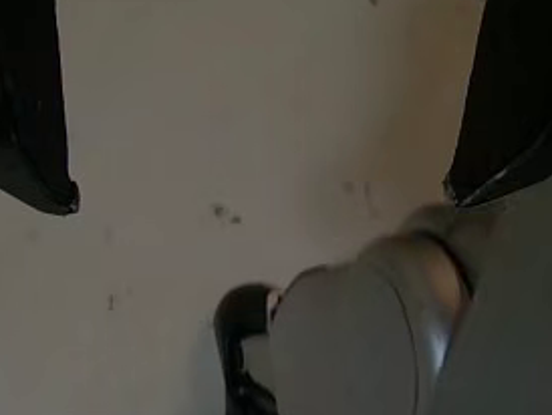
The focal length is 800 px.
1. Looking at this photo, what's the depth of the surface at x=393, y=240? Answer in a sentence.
Its depth is about 261 mm.
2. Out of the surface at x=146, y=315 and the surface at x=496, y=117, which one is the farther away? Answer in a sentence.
The surface at x=146, y=315 is the farther one.
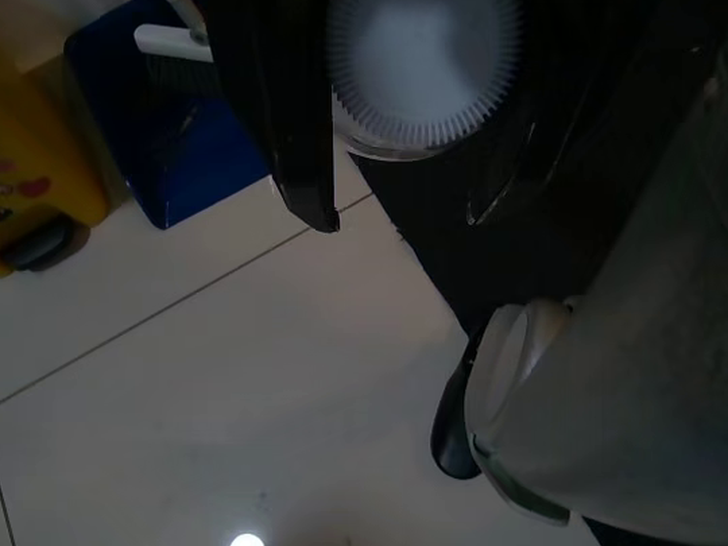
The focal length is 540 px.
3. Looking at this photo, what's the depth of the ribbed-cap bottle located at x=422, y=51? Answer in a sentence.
Its depth is about 78 mm.
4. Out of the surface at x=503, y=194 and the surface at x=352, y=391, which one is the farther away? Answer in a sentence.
The surface at x=352, y=391 is the farther one.
